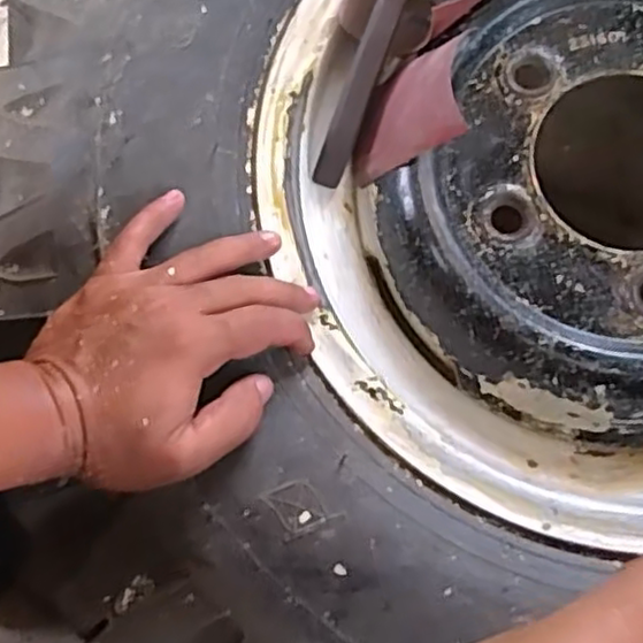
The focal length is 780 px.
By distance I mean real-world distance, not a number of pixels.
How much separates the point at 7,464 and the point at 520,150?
0.323 metres

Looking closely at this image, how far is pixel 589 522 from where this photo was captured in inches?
15.85

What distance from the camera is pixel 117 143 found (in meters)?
0.432

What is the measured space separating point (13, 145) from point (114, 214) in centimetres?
8.3

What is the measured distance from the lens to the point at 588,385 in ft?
1.386

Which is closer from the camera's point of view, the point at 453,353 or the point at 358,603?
the point at 358,603

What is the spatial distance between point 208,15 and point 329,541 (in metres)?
0.300

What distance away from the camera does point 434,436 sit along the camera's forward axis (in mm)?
424

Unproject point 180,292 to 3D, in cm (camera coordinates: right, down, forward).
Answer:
(-6.8, -1.6, 39.0)

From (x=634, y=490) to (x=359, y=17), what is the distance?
0.325 m

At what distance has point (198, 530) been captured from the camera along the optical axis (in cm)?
38.9

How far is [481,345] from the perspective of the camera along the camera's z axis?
439mm

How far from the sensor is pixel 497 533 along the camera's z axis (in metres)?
0.396

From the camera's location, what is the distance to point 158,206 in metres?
0.413

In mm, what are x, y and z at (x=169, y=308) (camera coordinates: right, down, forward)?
(-72, -8, 381)

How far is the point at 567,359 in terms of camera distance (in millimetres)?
421

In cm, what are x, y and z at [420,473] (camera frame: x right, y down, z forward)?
(5.3, 7.7, 41.1)

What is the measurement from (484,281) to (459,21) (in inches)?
6.59

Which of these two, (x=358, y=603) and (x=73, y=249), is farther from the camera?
(x=73, y=249)

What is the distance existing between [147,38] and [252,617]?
1.022 feet
